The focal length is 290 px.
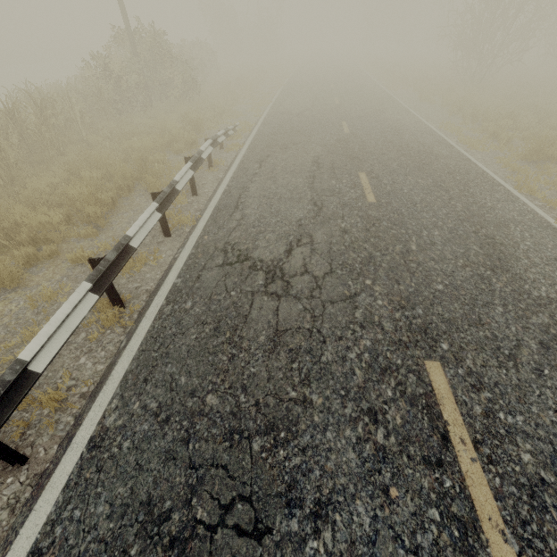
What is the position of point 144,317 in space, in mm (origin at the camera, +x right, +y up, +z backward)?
(-1897, -547, -4036)

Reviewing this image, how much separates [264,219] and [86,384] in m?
4.10

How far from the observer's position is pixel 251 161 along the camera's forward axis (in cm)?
880

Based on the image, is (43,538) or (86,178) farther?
(86,178)

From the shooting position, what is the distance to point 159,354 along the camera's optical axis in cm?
352

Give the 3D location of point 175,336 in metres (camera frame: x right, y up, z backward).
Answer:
(-1.34, -0.76, -3.71)

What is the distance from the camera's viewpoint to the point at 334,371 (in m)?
3.21

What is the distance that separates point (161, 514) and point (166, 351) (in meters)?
1.65

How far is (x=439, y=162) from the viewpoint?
8.45m

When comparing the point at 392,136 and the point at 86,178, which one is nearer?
the point at 86,178

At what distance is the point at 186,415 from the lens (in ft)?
9.58

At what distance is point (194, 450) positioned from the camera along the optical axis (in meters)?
2.67

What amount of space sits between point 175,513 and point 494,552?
7.93 feet

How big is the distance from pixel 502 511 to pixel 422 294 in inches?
98.0

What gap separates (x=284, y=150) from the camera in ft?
30.9

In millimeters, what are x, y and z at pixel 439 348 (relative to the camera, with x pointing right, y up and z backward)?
(1930, -838, -3420)

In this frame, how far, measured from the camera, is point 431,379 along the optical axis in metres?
3.11

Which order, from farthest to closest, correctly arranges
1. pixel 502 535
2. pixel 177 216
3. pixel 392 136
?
pixel 392 136 → pixel 177 216 → pixel 502 535

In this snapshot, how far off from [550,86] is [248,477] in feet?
100

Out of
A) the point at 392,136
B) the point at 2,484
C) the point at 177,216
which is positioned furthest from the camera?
the point at 392,136

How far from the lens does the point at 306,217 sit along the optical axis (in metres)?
5.92

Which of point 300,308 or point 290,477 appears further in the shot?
point 300,308
